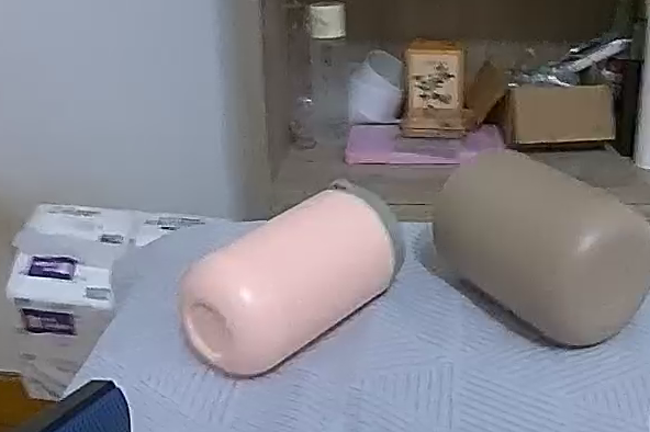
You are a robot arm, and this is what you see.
- Based on the photo, is the pink cup @ [289, 281] narrow enough to grip with fingers that open to 10 centimeters? Answer yes or no.
- Yes
- The pink cup @ [289, 281] is fixed in place; which horizontal direction should the wider tan cup @ [544, 248] be shifted to reach it?
- Left
